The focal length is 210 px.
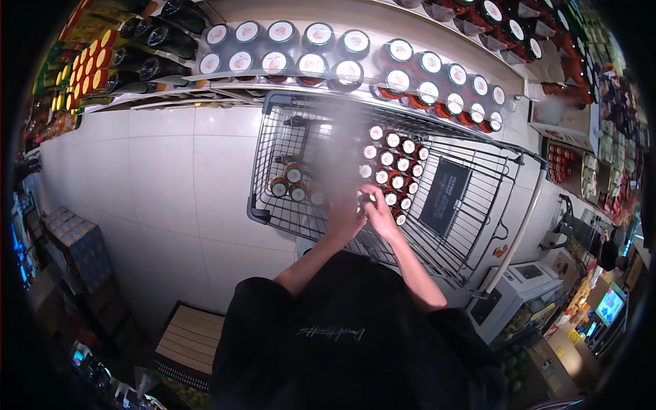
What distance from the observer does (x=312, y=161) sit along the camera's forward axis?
1340 mm

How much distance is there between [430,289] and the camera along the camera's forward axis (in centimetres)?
39.0

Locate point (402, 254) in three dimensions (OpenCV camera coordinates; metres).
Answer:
(0.145, 0.120, 0.430)

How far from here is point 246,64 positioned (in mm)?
328

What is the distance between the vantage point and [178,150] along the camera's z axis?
4.105 ft

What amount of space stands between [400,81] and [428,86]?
6.6 cm

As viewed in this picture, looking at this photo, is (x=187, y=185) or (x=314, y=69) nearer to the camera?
(x=314, y=69)

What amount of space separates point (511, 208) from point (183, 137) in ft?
9.450

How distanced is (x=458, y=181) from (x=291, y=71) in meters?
0.632

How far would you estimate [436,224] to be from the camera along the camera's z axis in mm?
730

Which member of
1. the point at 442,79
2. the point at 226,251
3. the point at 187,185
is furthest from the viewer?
the point at 226,251

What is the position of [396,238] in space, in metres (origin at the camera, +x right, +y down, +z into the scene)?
(0.133, 0.086, 0.442)

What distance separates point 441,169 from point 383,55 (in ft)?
1.657

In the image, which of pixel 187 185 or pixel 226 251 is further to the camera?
pixel 226 251

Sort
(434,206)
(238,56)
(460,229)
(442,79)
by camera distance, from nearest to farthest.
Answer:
1. (238,56)
2. (442,79)
3. (460,229)
4. (434,206)

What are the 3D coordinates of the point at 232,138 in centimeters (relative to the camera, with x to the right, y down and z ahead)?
(-70.7, -41.4, 127.5)

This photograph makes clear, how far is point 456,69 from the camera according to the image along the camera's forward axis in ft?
1.170

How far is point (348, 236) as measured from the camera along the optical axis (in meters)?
0.457

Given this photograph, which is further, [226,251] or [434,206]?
[226,251]

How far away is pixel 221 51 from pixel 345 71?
0.270 metres

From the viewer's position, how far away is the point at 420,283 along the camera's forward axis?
403 mm

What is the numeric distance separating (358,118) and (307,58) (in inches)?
19.47

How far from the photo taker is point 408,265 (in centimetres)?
41.9
